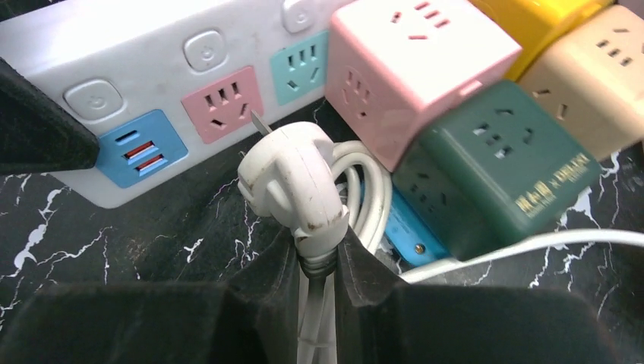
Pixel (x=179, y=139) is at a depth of 14 centimeters.
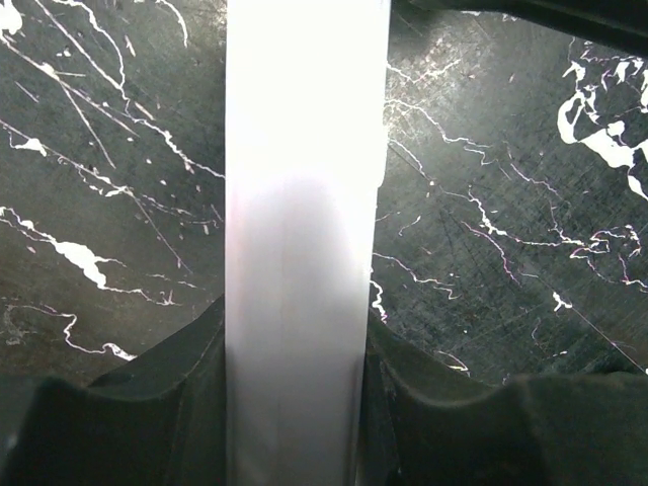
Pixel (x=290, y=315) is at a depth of 9 centimeters.
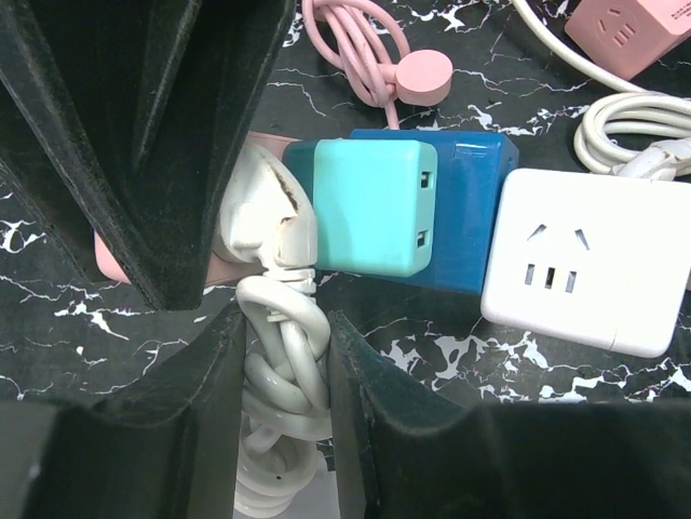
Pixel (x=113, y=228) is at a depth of 9 centimeters.
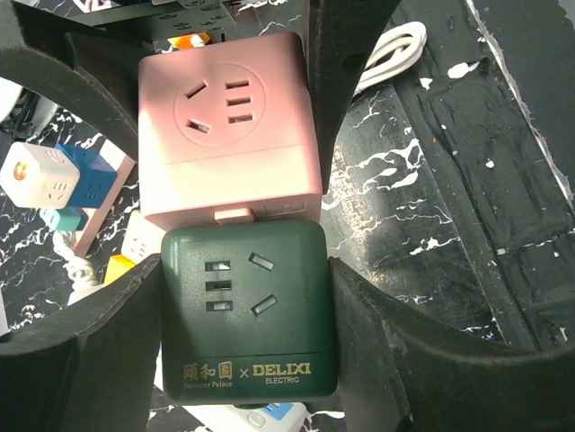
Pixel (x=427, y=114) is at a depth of 38 centimeters.
